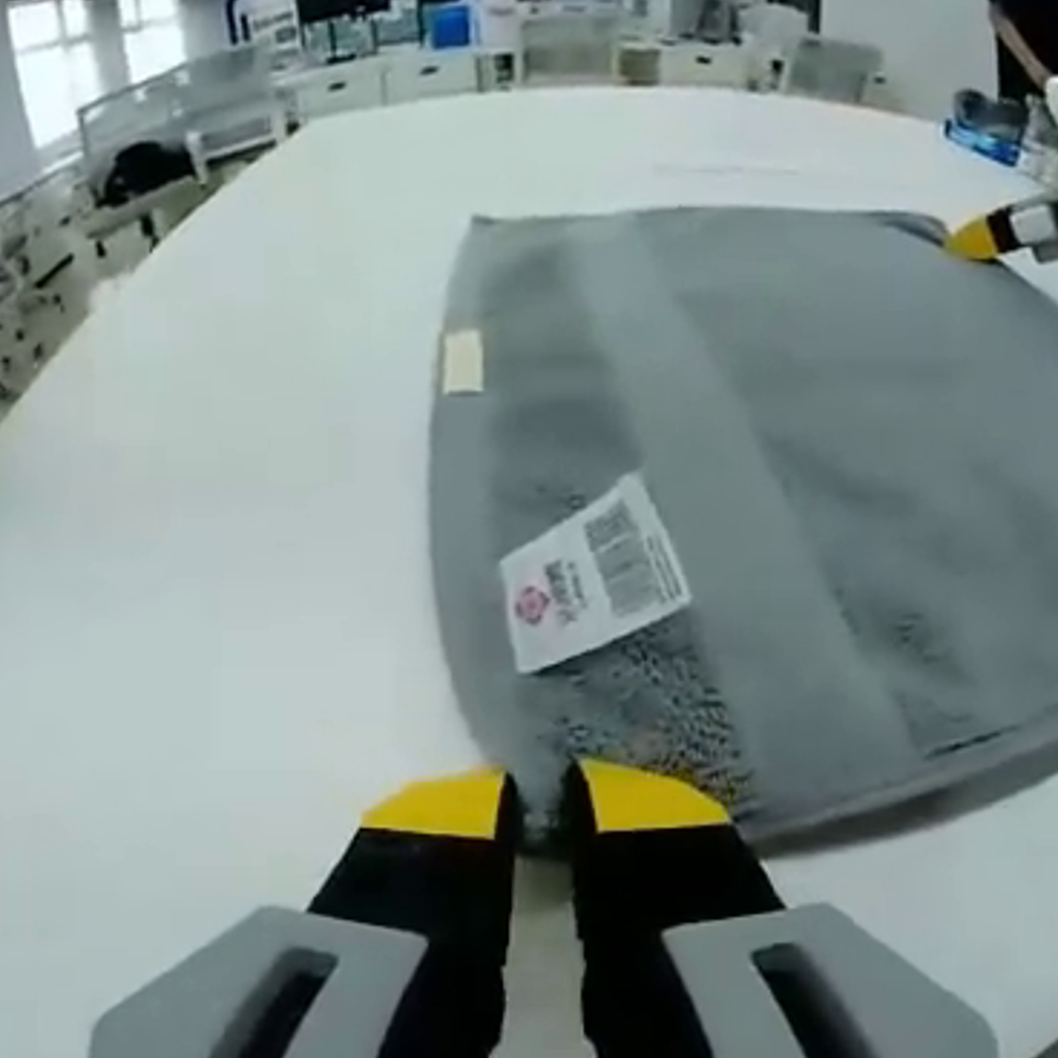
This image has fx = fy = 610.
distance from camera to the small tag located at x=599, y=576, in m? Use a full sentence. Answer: The depth of the small tag located at x=599, y=576 is 0.151 m.
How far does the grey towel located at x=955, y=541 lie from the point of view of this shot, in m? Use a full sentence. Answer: Along the camera's viewing axis, the grey towel located at x=955, y=541 is 0.156 m out.
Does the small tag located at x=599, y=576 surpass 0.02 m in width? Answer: Yes
